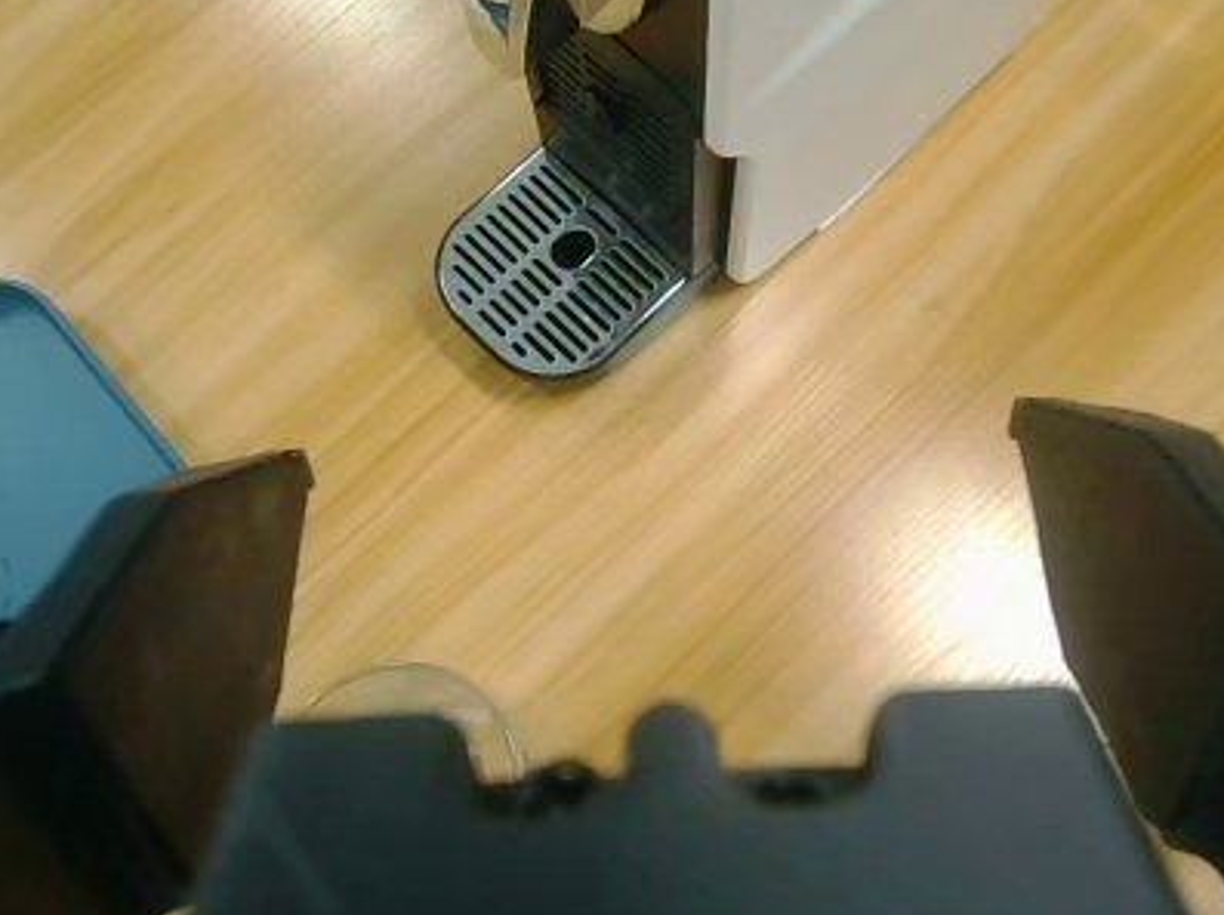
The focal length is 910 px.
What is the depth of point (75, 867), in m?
0.079
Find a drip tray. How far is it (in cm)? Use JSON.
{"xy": [550, 275], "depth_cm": 35.4}
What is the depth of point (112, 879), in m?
0.082
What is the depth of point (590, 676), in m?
0.345
